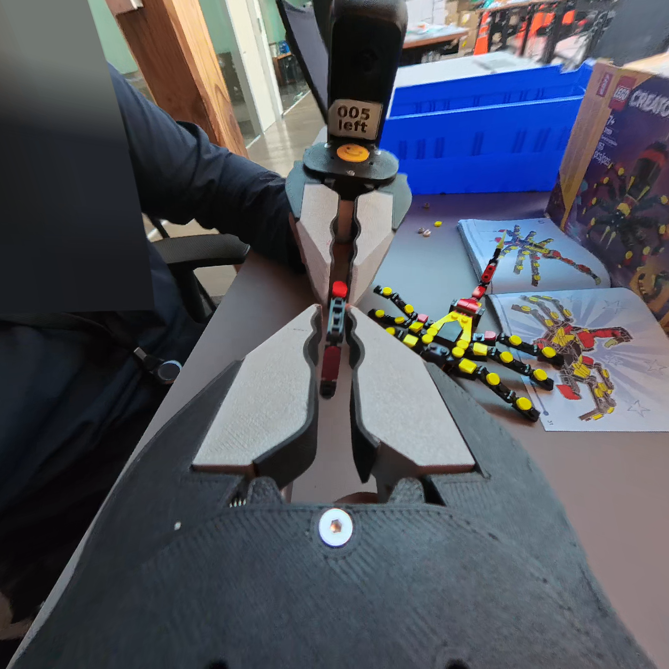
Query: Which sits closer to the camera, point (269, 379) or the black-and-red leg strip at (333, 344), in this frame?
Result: point (269, 379)
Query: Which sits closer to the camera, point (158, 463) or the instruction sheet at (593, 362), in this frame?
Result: point (158, 463)
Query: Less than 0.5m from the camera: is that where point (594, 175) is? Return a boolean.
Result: true
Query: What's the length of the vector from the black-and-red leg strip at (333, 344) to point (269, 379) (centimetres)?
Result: 5.5cm
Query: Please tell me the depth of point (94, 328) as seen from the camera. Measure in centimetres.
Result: 26.2cm
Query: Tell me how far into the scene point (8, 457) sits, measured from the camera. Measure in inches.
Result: 8.2in
